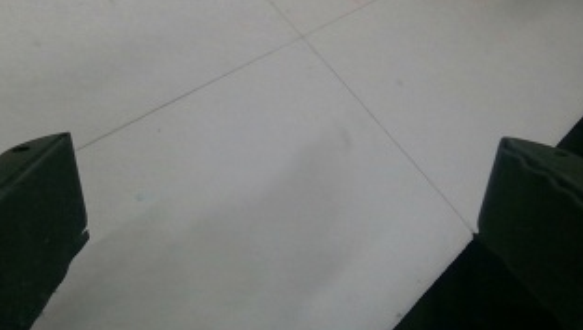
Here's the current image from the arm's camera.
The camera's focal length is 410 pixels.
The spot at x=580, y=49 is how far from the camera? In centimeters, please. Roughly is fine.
25
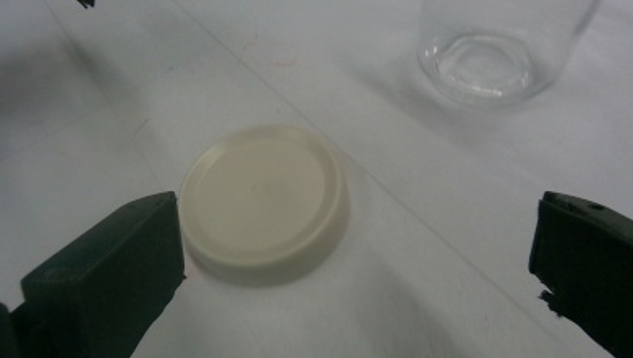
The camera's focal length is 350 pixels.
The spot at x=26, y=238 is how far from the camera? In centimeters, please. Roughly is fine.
19
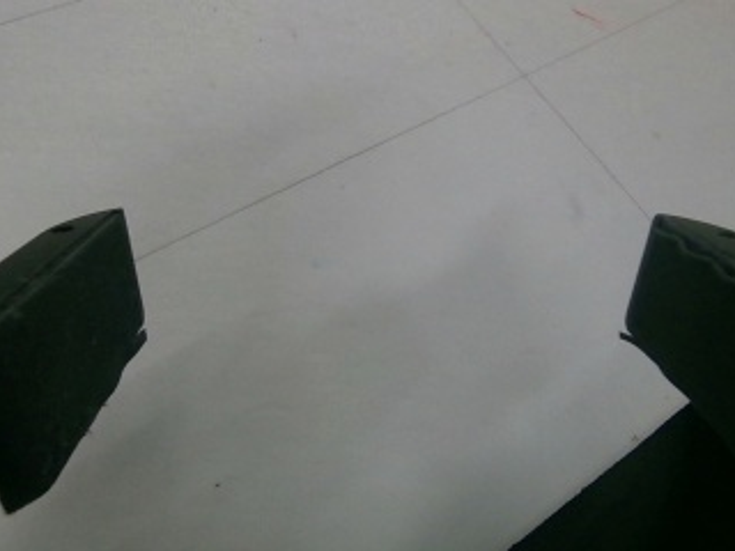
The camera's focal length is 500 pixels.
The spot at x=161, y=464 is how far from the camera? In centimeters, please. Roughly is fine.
11
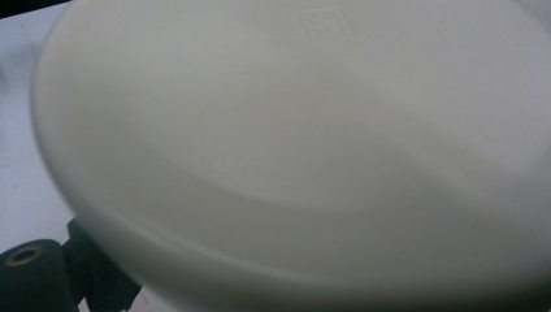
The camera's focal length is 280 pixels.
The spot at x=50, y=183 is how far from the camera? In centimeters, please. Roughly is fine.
20
